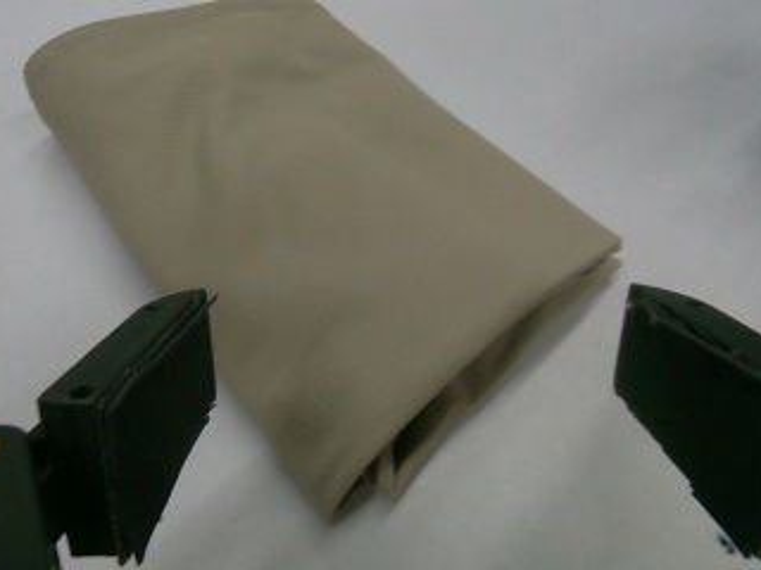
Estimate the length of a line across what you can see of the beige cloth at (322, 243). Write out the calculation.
Actual size ≈ 18.4 cm
Opposite edges: (83, 29), (487, 390)
Size in pixels = √((487 − 83)² + (390 − 29)²) = 542 px
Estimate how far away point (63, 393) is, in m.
0.065
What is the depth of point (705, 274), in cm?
18.8
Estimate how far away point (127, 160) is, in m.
0.162
